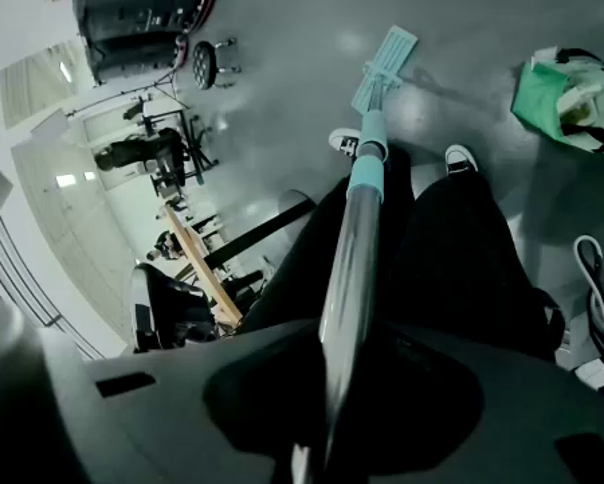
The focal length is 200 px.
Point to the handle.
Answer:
[356,234]

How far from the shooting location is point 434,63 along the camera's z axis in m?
0.413

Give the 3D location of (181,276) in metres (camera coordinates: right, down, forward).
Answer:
(-4.501, 1.327, 7.401)

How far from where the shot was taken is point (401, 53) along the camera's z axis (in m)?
0.454

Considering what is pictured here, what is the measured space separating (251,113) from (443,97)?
1.239 m

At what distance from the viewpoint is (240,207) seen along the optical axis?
2312 mm

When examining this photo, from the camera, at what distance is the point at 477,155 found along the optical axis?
473 mm

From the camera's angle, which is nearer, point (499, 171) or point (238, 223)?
point (499, 171)

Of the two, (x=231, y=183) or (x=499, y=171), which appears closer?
(x=499, y=171)

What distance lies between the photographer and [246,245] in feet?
3.606

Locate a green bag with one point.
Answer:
[568, 102]

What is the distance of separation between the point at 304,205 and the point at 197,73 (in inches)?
49.06

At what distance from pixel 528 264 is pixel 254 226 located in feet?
7.554

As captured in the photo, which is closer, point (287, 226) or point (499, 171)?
point (499, 171)

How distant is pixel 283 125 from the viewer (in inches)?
43.33

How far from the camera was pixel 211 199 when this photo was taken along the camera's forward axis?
3.178 metres

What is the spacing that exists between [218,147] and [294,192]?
124.6 centimetres

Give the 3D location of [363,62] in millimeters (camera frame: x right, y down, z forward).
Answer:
(205, -696, 583)

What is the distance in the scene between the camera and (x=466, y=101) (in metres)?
0.409
